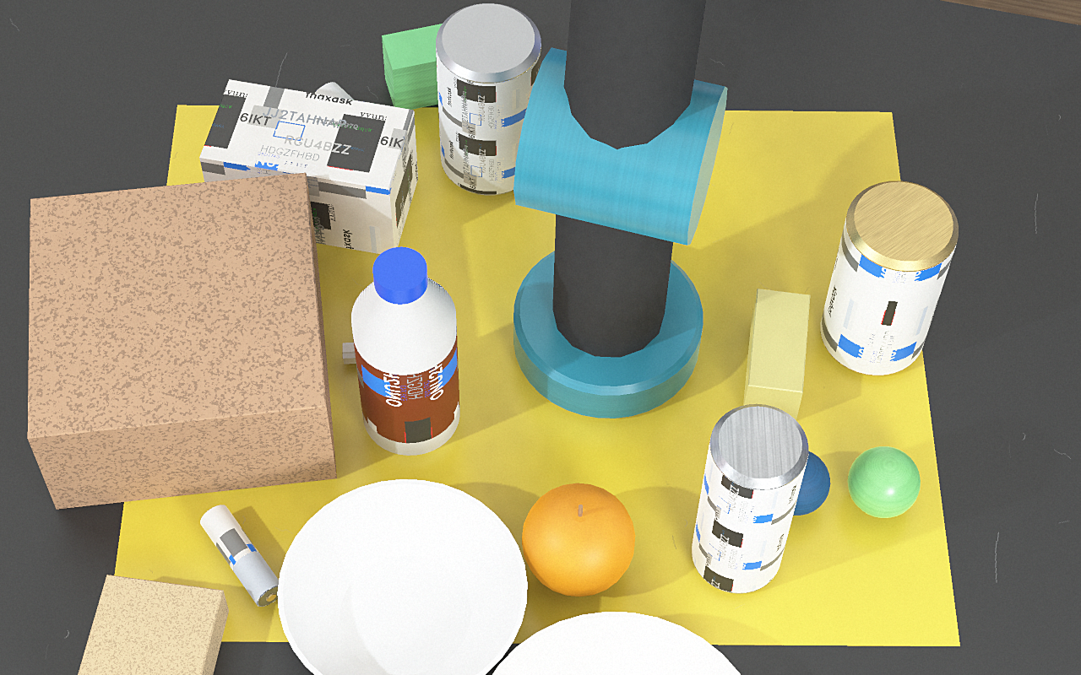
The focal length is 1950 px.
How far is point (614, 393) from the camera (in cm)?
117.9
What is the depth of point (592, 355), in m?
1.189
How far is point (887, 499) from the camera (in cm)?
114.0
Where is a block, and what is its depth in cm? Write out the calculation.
Position in the image: (777, 350)
Opposite edges: (748, 351), (805, 356)
Span in pixels = sqrt((805 - 748)**2 + (356 - 351)**2) = 57 px
True span ~ 3.5 cm
Depth = focal length * true span / span in pixels = 1950 * 3.5 / 57 = 119.7 cm
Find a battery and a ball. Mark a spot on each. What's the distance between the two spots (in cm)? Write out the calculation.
Battery: at (241, 554), depth ~ 113.0 cm
Ball: at (883, 482), depth ~ 113.8 cm
Difference in the image plane ~ 37.7 cm
Depth difference = 113.8 - 113.0 = 0.8 cm
Straight-line distance = sqrt(difference in the image plane**2 + depth difference**2) = sqrt(37.7**2 + 0.8**2) = 37.7 cm
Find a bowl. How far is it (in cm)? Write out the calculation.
Position in the image: (402, 584)
Opposite edges: (279, 577), (525, 577)
Span in pixels = 525 - 279 = 246 px
True span ~ 13.9 cm
Depth = focal length * true span / span in pixels = 1950 * 13.9 / 246 = 110.2 cm
